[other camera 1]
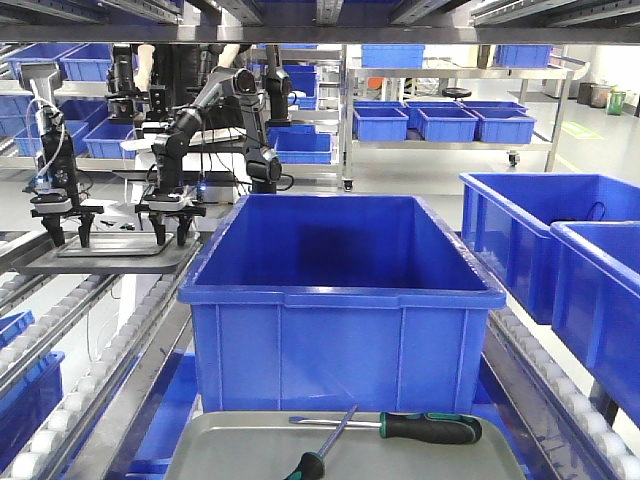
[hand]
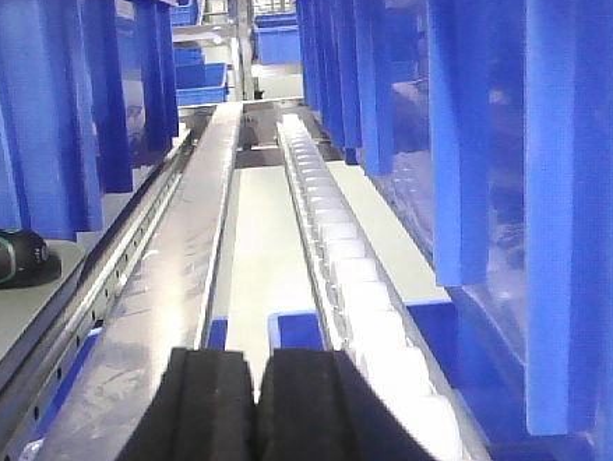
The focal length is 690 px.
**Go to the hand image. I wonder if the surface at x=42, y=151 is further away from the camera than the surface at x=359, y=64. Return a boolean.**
False

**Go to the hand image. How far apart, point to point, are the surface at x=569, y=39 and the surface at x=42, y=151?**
274 millimeters.

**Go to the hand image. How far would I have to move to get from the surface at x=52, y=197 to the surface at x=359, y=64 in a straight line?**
209 millimeters.

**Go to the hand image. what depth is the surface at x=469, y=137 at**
264 millimeters.

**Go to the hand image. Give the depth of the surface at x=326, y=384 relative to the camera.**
94 millimeters.

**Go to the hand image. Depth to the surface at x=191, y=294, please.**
365 millimeters.

